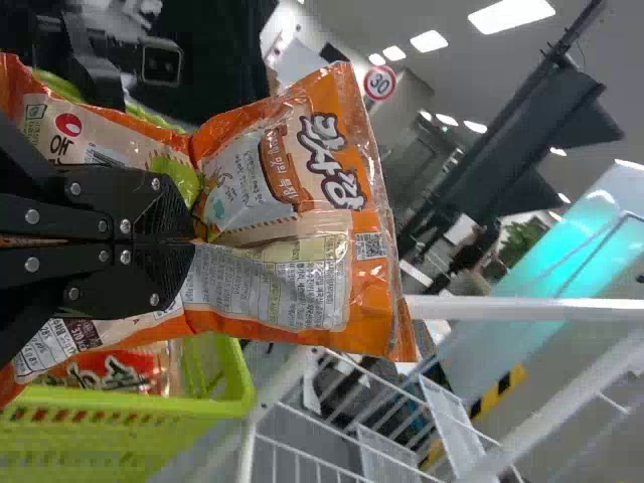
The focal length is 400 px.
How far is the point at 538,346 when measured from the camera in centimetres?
180.9

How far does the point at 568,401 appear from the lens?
377 mm

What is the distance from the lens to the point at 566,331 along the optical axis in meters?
1.734

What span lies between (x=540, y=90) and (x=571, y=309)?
64.21 inches

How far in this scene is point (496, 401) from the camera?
1.820 metres

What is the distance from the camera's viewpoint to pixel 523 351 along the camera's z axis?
184.9 cm

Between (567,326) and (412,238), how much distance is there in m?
0.789

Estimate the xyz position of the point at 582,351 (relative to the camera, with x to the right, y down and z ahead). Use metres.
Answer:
(1.051, 0.464, 1.616)

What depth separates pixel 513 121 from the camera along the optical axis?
5.548ft

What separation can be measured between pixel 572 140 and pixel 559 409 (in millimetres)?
1578

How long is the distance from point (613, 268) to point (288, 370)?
184.7cm

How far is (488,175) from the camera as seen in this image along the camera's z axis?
1.722 m

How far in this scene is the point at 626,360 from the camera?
0.354 m

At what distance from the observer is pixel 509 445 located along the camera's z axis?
39.2 centimetres

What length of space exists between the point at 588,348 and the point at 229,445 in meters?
1.705

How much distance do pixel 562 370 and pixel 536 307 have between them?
5.309 feet

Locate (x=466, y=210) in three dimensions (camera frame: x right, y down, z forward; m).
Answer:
(0.620, -0.126, 1.758)

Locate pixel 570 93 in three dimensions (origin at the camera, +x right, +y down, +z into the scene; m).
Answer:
(0.978, -0.589, 1.579)
